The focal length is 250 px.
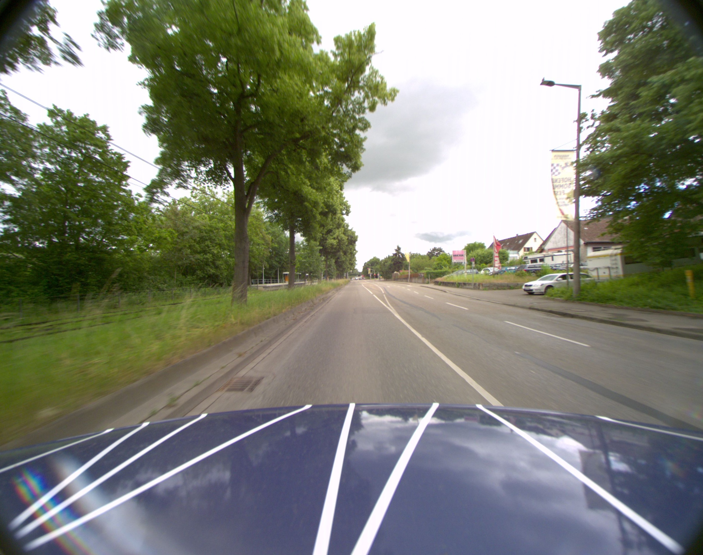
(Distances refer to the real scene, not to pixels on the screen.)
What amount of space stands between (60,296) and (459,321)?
22384 millimetres

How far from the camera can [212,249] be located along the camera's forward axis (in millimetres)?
30060

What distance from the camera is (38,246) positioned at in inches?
541

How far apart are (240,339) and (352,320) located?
185 inches

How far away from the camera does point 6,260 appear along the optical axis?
43.3ft

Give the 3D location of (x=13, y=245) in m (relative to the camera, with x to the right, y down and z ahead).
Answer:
(-17.88, -1.85, 13.01)

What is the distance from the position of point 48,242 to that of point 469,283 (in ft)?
109

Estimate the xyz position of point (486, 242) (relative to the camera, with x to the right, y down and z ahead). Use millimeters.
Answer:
(42766, -12114, 78966)

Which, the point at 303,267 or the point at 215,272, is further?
the point at 215,272

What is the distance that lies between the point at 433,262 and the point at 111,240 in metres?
62.8

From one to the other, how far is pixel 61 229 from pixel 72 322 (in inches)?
274

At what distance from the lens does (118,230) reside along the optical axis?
734 inches

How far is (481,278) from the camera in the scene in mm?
27837

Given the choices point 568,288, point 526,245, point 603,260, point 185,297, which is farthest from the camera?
point 526,245

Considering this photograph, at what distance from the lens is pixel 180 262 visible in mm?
26162

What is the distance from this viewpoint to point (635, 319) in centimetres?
841

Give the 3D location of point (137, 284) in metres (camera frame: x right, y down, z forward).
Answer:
(-18.32, 0.32, 21.03)

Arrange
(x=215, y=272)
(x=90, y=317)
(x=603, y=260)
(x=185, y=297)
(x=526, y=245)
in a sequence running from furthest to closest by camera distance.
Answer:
(x=526, y=245), (x=215, y=272), (x=185, y=297), (x=603, y=260), (x=90, y=317)

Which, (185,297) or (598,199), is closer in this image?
(598,199)

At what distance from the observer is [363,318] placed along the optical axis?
10.0 meters

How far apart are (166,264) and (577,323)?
32596mm

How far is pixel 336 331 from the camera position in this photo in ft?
26.0

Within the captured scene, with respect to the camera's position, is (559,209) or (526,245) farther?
(526,245)
